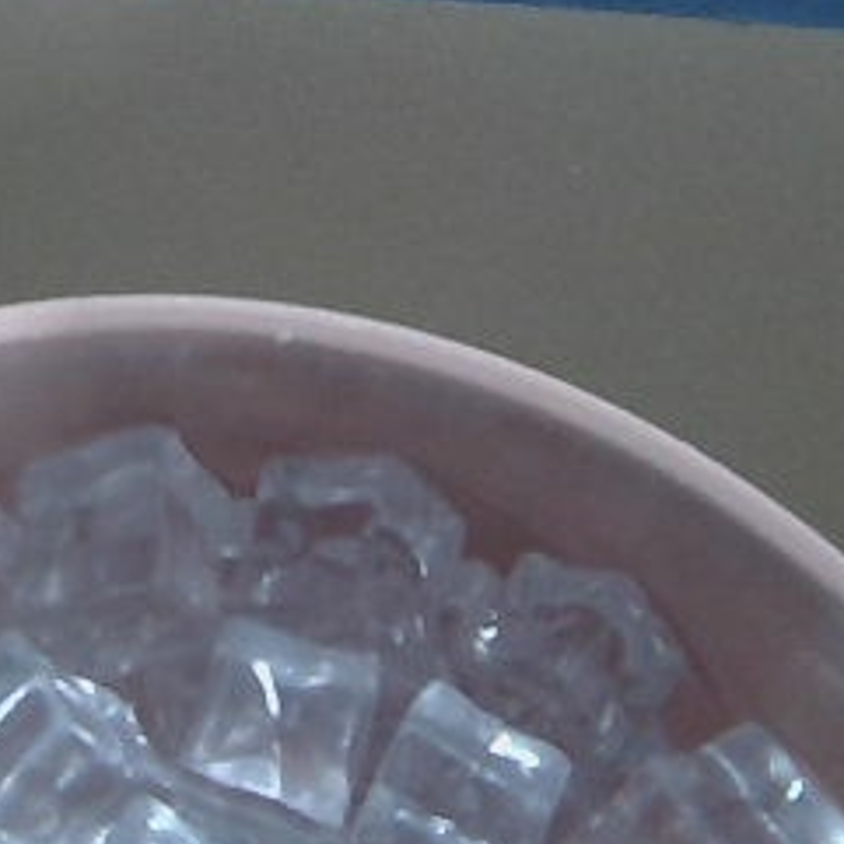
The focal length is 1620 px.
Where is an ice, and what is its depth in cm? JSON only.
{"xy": [285, 716], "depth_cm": 19.8}
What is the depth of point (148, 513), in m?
0.207
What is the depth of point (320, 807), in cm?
19.6
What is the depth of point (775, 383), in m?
0.251
